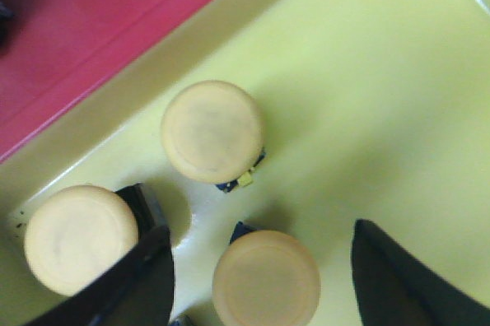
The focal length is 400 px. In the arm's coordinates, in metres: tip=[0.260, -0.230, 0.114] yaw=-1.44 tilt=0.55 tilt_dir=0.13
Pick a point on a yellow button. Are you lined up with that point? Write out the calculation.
Yellow button: pixel (266, 286)
Spot straight below the gripper: (270, 248)
Error right in the picture ≈ -0.002 m
Error up in the picture ≈ -0.013 m
Picture right, in the arm's axes = (cos(yaw), sin(yaw)) = (cos(-1.44), sin(-1.44)) = (0.130, -0.991)
Picture up, in the arm's axes = (-sin(yaw), cos(yaw)) = (0.991, 0.130)
Move = error right × picture right + error up × picture up = -0.002 × (0.130, -0.991) + (-0.013) × (0.991, 0.130) = (-0.013, 0.000) m
Target = tip + move = (0.260, -0.230) + (-0.013, 0.000) = (0.247, -0.230) m
Distance to move = √((-0.013)² + 0.000²) = 0.013 m
Lined up (within 0.02 m)? 0.013 < 0.02, so yes
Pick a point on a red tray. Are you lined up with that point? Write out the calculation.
Red tray: pixel (72, 39)
Spot straight below the gripper: (270, 248)
Error right in the picture ≈ -0.108 m
Error up in the picture ≈ 0.110 m
Picture right, in the arm's axes = (cos(yaw), sin(yaw)) = (cos(-1.44), sin(-1.44)) = (0.130, -0.991)
Picture up, in the arm's axes = (-sin(yaw), cos(yaw)) = (0.991, 0.130)
Move = error right × picture right + error up × picture up = -0.108 × (0.130, -0.991) + 0.110 × (0.991, 0.130) = (0.095, 0.121) m
Target = tip + move = (0.260, -0.230) + (0.095, 0.121) = (0.355, -0.109) m
Distance to move = √(0.095² + 0.121²) = 0.154 m
Lined up (within 0.02 m)? 0.154 ≥ 0.02, so no
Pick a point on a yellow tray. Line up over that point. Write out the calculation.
Yellow tray: pixel (389, 86)
Spot straight below the gripper: (270, 248)
Error right in the picture ≈ 0.068 m
Error up in the picture ≈ 0.083 m
Picture right, in the arm's axes = (cos(yaw), sin(yaw)) = (cos(-1.44), sin(-1.44)) = (0.130, -0.991)
Picture up, in the arm's axes = (-sin(yaw), cos(yaw)) = (0.991, 0.130)
Move = error right × picture right + error up × picture up = 0.068 × (0.130, -0.991) + 0.083 × (0.991, 0.130) = (0.091, -0.057) m
Target = tip + move = (0.260, -0.230) + (0.091, -0.057) = (0.351, -0.287) m
Distance to move = √(0.091² + (-0.057)²) = 0.107 m
Already lined up (within 0.02 m)? 0.107 ≥ 0.02, so no
